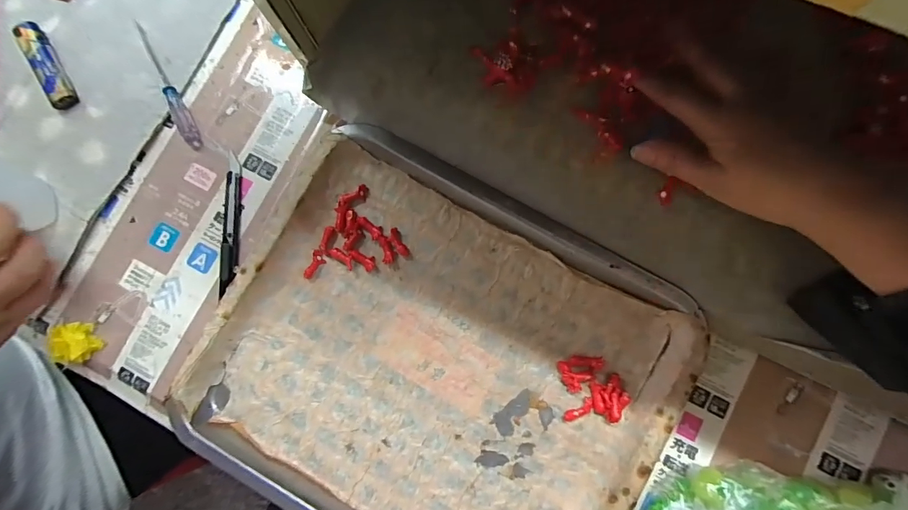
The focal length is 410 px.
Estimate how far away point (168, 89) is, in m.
0.340
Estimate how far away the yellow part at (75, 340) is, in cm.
32.3
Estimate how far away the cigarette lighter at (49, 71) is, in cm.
35.2
